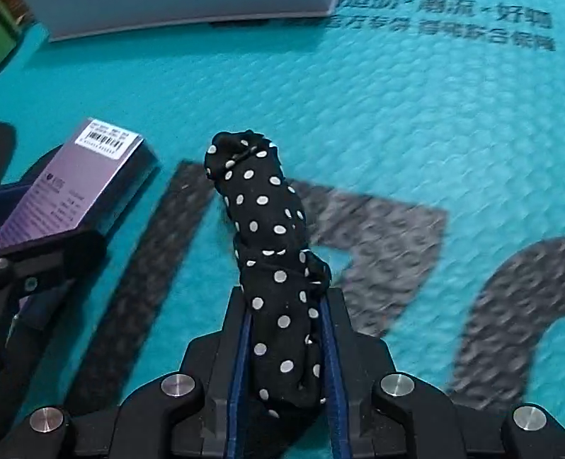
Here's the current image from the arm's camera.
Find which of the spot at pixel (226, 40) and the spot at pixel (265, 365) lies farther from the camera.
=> The spot at pixel (226, 40)
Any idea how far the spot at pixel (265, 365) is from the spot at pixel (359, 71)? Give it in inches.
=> Roughly 5.2 inches
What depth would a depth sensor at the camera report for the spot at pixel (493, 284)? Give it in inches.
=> Roughly 4.9 inches
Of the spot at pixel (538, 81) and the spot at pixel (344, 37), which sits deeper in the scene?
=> The spot at pixel (344, 37)
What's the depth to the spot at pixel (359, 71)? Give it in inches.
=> Roughly 7.0 inches
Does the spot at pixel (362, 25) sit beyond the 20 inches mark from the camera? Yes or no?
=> No
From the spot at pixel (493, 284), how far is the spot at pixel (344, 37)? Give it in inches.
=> Roughly 5.3 inches
